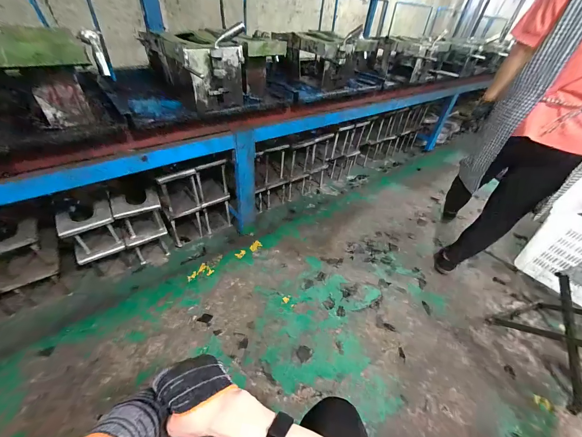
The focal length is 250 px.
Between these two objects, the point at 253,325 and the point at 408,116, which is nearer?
the point at 253,325

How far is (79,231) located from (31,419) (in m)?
0.57

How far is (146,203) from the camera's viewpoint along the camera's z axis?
986mm

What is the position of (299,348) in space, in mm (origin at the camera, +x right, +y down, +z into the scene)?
(31, 486, 919)

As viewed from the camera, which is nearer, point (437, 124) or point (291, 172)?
point (291, 172)

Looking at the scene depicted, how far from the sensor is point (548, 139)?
83.9 cm

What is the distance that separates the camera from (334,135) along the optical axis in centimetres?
155.7

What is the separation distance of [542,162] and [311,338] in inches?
43.35

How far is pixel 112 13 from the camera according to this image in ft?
4.23

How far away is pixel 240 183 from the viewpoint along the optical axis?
1099mm

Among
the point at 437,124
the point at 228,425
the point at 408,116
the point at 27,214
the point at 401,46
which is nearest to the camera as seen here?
the point at 228,425

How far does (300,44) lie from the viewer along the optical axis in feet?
3.68

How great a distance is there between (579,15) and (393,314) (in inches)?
44.28

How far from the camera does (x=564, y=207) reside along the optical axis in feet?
4.16

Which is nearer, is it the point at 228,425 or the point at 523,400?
the point at 228,425

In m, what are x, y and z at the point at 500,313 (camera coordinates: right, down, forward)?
(0.920, 0.419, 1.081)

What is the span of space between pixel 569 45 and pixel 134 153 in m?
1.37

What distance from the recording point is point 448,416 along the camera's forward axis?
79.8 centimetres

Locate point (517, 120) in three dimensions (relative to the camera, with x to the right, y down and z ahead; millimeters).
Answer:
(807, -350, 880)

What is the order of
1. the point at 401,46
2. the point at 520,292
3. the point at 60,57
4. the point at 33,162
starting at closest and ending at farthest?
the point at 60,57 → the point at 33,162 → the point at 520,292 → the point at 401,46

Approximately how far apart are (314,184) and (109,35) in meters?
1.41

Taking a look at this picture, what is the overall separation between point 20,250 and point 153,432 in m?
0.84

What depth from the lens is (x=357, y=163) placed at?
2.09 meters
